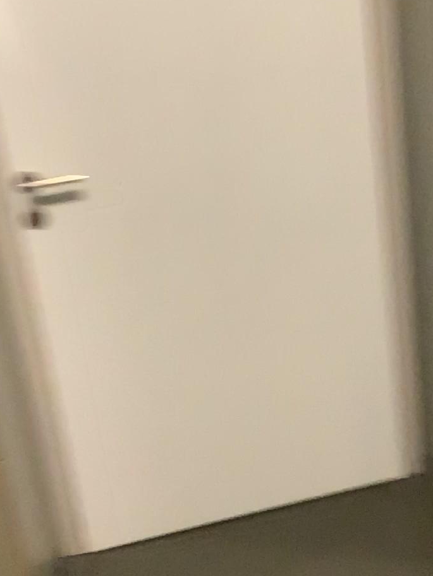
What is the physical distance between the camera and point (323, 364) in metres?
2.67

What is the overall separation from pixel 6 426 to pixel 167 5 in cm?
100

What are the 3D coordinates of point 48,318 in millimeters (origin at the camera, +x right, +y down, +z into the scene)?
(-405, 73, 2486)

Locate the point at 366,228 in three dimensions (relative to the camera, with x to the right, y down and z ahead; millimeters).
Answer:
(383, -153, 2545)

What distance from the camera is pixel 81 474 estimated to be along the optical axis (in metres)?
2.64

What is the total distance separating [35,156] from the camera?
2.34 m

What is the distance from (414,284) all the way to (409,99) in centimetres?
47

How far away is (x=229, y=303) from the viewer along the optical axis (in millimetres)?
2560

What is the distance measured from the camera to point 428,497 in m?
2.68

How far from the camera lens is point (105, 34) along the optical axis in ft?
7.52

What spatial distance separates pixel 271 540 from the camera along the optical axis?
262 centimetres

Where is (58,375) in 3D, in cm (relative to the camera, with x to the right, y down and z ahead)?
(-39, 22, 255)

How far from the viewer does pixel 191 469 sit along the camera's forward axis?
269 cm

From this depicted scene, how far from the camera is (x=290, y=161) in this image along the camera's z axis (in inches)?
96.9
